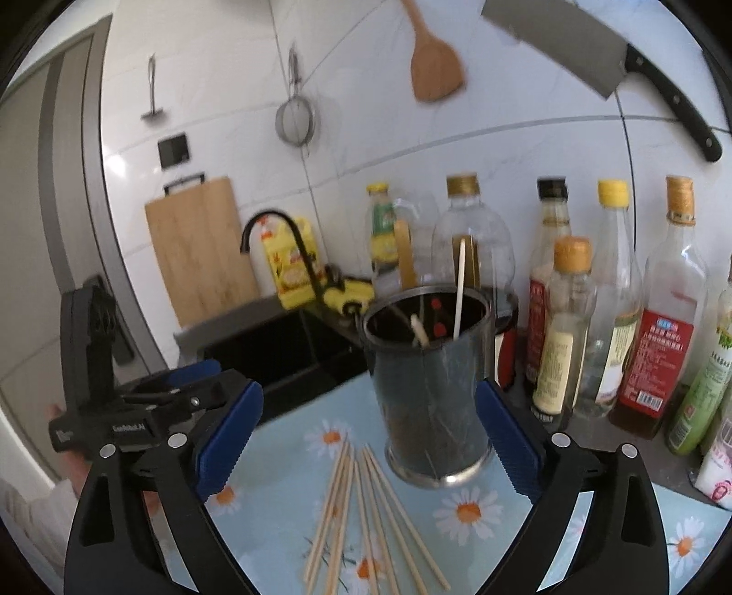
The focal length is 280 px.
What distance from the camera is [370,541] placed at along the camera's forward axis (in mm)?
182

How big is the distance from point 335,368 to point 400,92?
0.616 meters

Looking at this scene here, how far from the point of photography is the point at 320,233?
845 millimetres

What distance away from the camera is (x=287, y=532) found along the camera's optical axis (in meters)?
0.198

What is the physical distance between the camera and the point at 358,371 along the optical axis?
0.549 metres

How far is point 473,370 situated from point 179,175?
0.814 metres

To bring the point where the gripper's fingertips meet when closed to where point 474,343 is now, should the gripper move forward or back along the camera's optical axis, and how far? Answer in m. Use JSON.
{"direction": "forward", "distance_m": 0.043}

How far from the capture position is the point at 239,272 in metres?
0.723

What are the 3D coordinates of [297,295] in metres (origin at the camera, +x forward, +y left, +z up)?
(0.772, 0.190, 0.025)

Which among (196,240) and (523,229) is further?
(196,240)

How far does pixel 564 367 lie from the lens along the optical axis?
199 millimetres

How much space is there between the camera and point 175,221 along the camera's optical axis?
0.600 meters

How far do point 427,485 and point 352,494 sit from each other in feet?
0.245

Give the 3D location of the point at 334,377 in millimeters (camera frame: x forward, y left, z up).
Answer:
(729, 83, -195)

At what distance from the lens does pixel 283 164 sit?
73.5 cm

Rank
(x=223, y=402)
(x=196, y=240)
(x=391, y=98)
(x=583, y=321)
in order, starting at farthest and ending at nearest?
(x=196, y=240), (x=391, y=98), (x=583, y=321), (x=223, y=402)

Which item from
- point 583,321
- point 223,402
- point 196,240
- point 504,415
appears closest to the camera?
point 504,415

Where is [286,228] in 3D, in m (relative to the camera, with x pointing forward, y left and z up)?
(0.739, 0.218, 0.210)

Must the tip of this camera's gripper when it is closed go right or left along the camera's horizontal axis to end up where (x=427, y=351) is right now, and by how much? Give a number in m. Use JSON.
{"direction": "right", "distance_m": 0.037}

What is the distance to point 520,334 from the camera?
13.96 inches

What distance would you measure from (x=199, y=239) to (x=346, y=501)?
70.1 centimetres

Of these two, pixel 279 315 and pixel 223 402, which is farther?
pixel 279 315

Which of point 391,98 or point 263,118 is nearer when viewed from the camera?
point 391,98

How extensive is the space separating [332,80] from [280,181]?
34.8 centimetres

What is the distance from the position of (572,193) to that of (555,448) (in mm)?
285

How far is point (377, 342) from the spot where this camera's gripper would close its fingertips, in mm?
62

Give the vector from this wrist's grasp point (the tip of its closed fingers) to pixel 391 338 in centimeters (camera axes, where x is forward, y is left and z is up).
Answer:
(12.9, -2.3, 0.6)
